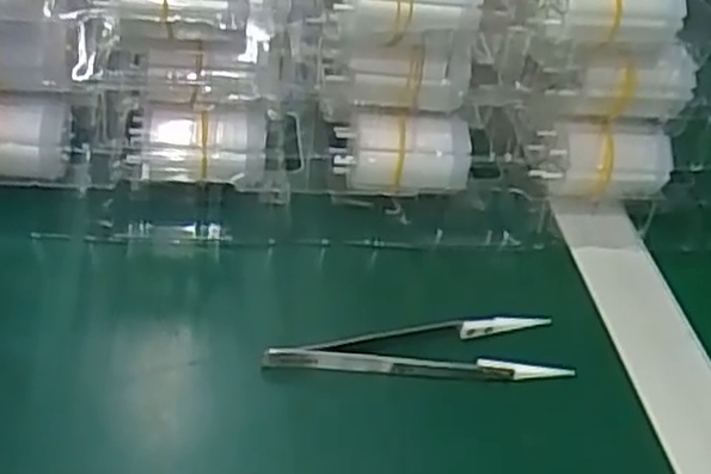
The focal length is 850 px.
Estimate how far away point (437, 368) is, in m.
0.345
